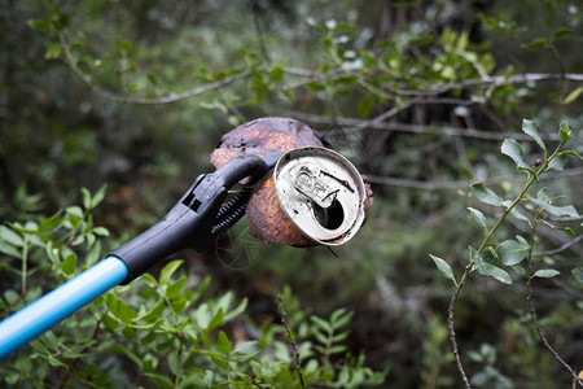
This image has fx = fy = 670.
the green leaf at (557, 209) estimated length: 2.5 centimeters
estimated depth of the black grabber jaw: 32.2 centimeters
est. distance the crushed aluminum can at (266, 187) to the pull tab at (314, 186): 2.4 centimeters
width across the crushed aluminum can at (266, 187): 5.8 centimeters
